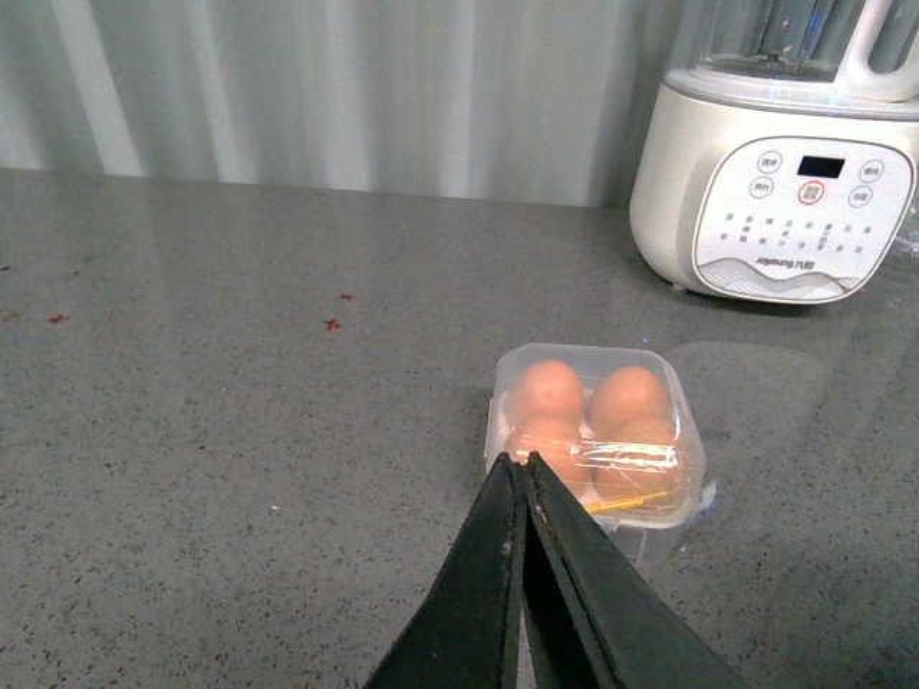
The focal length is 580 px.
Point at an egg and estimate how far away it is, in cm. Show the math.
Pixel: (547, 391)
Opposite edges: (510, 393), (583, 392)
Size in pixels = √((583 − 510)² + (393 − 392)²) = 73 px
Actual size ≈ 4.0 cm
Distance = focal length × actual size ÷ size in pixels = 580 × 4.0 ÷ 73 = 31.8 cm
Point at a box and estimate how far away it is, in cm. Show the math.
Pixel: (605, 415)
Opposite edges: (499, 366), (699, 492)
Size in pixels = √((699 − 499)² + (492 − 366)²) = 236 px
Actual size ≈ 11.8 cm
Distance = focal length × actual size ÷ size in pixels = 580 × 11.8 ÷ 236 = 29.0 cm
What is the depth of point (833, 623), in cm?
25.4
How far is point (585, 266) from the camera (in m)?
0.571
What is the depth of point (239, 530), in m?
0.279
